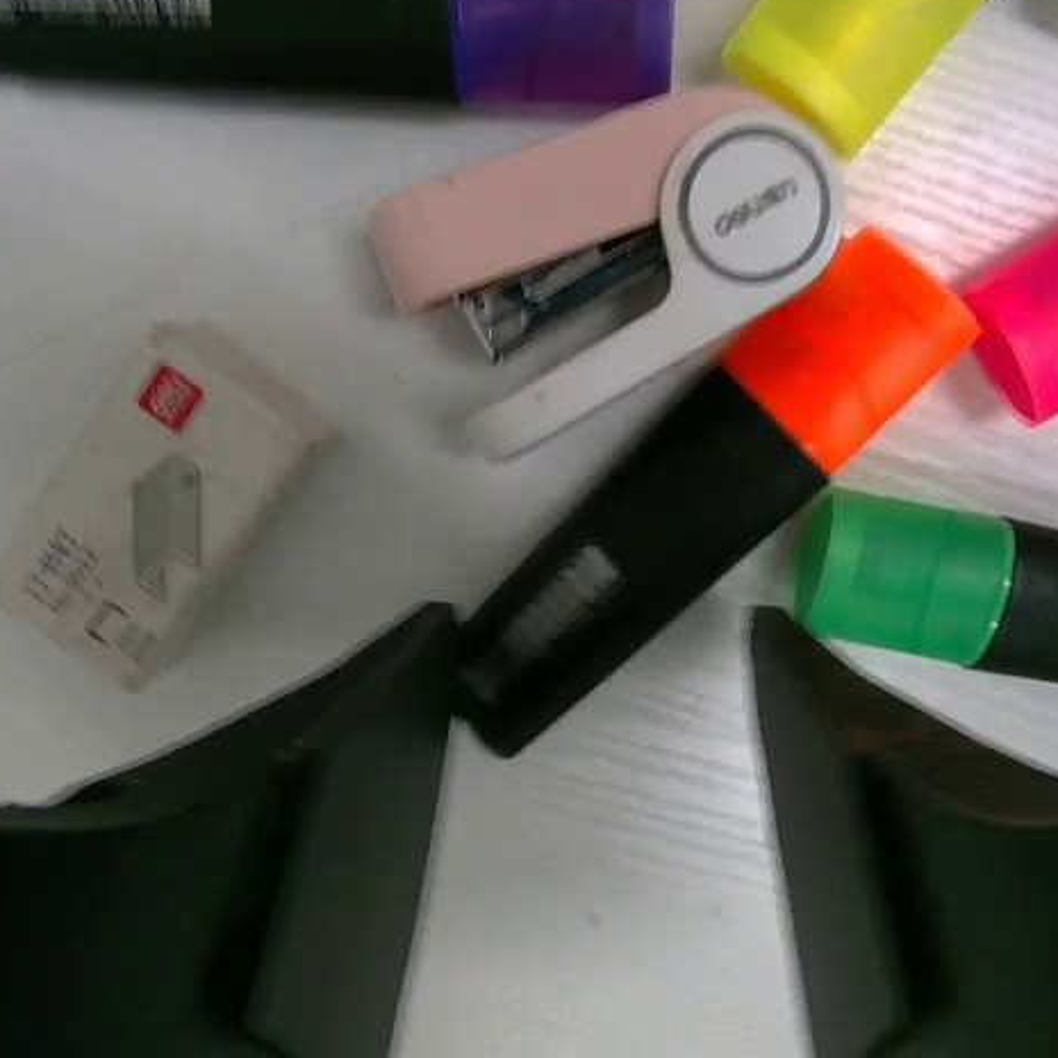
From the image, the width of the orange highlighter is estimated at 1.0 inches.
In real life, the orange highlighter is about 4.0 inches long.
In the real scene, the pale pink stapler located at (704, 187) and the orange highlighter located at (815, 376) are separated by 1.3 inches, point to point.
